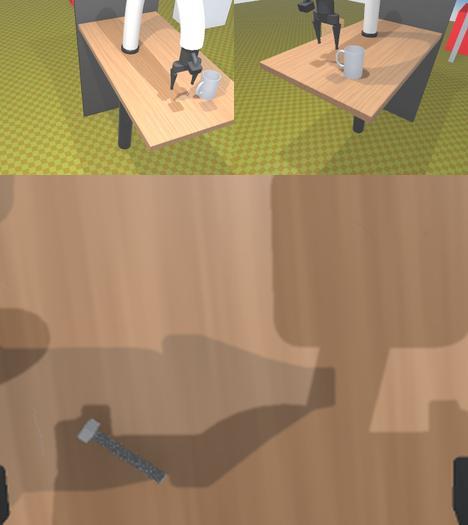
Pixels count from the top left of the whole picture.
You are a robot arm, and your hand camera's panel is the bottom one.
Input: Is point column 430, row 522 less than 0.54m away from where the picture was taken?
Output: yes
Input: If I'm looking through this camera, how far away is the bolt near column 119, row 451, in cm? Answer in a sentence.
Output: The camera sees the bolt near column 119, row 451 at a depth of 22.9cm.
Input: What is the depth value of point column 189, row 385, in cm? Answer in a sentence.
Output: In this image, the depth of point column 189, row 385 is roughly 22.5cm.
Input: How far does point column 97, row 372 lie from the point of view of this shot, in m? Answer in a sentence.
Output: Along the camera's viewing axis, point column 97, row 372 is 0.228m out.
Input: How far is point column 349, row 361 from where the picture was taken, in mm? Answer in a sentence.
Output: In camera coordinates, point column 349, row 361 has a depth of 217mm.
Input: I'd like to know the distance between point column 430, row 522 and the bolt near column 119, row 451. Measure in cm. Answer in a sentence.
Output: The real-world distance between point column 430, row 522 and the bolt near column 119, row 451 is approximately 8.9cm.
